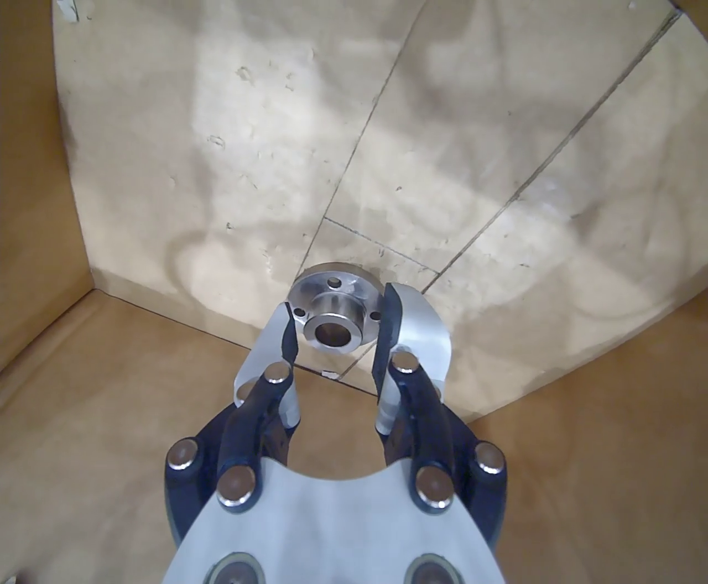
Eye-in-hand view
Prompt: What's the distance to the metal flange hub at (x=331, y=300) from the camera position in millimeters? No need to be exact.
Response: Depth: 134 mm.

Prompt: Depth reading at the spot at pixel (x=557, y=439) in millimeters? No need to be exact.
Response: About 150 mm.

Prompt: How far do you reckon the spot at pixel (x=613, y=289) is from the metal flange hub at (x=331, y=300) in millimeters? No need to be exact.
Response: They're about 140 mm apart.

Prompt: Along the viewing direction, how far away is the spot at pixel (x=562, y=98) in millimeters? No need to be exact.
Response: Roughly 79 mm.

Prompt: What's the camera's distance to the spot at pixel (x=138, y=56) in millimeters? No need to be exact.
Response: I'd estimate 86 mm.

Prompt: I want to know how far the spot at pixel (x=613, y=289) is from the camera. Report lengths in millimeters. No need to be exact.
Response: Estimated at 122 mm.

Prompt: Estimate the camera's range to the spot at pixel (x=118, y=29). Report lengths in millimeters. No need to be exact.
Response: The depth is 81 mm.

